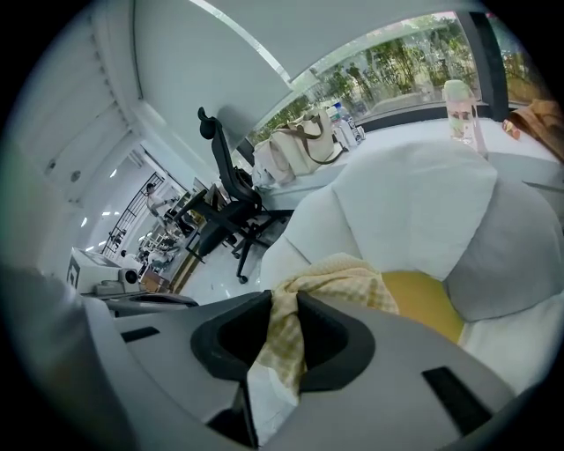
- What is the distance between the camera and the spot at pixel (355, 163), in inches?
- 14.5 in.
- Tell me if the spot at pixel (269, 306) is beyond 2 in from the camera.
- Yep.
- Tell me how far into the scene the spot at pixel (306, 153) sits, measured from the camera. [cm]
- 57.4 cm.
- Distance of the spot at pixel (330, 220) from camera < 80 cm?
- Yep.
